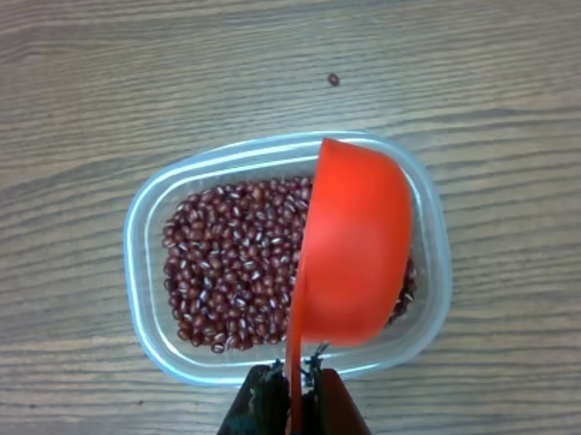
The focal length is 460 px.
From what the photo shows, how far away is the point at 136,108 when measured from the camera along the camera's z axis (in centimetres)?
31.6

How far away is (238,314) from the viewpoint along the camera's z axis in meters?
0.251

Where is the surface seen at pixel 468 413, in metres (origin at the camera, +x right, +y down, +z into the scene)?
(0.110, 0.120, 0.275)

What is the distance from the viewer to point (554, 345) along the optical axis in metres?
0.271

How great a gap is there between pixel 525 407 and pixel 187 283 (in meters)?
0.215

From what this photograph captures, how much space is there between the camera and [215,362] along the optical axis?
0.246 metres

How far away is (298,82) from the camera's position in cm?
30.2

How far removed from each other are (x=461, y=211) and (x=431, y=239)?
79mm

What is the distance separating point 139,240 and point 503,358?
8.79 inches

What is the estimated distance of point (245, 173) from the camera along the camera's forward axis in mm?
244

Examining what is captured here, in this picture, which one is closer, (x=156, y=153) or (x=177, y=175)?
(x=177, y=175)

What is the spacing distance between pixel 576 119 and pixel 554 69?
3.4 centimetres

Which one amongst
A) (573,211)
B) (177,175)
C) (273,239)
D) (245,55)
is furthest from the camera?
(245,55)

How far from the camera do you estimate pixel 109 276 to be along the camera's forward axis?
1.020 feet

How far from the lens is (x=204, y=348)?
0.827ft

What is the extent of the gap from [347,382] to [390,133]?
0.524 ft

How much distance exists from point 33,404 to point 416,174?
0.959 feet

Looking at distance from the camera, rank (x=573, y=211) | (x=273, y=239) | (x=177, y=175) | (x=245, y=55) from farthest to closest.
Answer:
(x=245, y=55) > (x=573, y=211) > (x=273, y=239) > (x=177, y=175)

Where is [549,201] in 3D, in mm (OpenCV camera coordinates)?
(160, -10, 277)

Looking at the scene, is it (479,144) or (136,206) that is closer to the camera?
(136,206)

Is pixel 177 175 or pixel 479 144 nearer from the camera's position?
pixel 177 175

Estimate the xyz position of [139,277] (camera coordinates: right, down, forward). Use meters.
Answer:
(-0.075, 0.030, 0.232)

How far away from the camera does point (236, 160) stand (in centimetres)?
23.0
